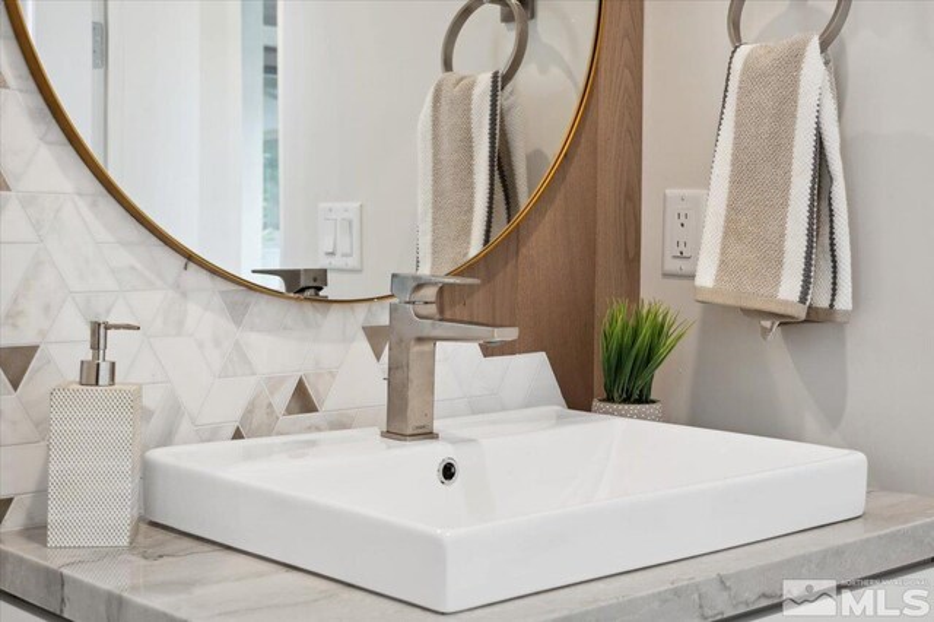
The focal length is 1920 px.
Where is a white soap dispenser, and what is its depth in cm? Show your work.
Pixel: (94, 453)
Endpoints: (88, 543), (102, 321)
Apparent size = √((102 - 88)² + (543 - 321)²) = 222 px
True size ≈ 19.9 cm
Depth = focal length · true size / apparent size = 1920 · 19.9 / 222 = 172.1 cm
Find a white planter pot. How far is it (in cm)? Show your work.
Pixel: (629, 409)
Endpoints: (591, 406), (660, 412)
Apparent size = √((660 - 591)² + (412 - 406)²) = 69 px
True size ≈ 7.8 cm
Depth = focal length · true size / apparent size = 1920 · 7.8 / 69 = 217.0 cm
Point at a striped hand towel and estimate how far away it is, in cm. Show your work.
Pixel: (777, 190)
Endpoints: (774, 324), (782, 41)
Apparent size = √((782 - 774)² + (324 - 41)²) = 283 px
True size ≈ 30.6 cm
Depth = focal length · true size / apparent size = 1920 · 30.6 / 283 = 207.6 cm
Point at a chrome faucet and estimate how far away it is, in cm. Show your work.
Pixel: (421, 351)
Endpoints: (402, 440), (441, 276)
Apparent size = √((441 - 402)² + (440 - 276)²) = 169 px
True size ≈ 17.1 cm
Depth = focal length · true size / apparent size = 1920 · 17.1 / 169 = 194.3 cm
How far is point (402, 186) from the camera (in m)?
2.034
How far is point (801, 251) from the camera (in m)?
2.048
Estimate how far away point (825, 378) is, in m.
2.124
